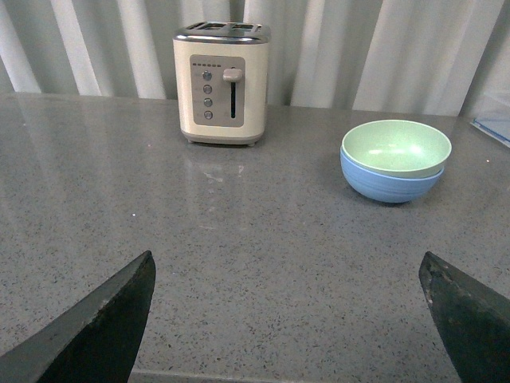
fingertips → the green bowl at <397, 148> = 434 millimeters
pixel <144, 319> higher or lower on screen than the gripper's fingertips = Lower
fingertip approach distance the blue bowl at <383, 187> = 263 millimeters
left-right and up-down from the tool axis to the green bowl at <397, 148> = Right by 205 millimeters / down by 105 millimeters
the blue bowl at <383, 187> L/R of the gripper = Right
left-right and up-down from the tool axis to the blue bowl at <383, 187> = Right by 149 millimeters / down by 116 millimeters
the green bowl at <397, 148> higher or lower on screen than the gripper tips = Higher
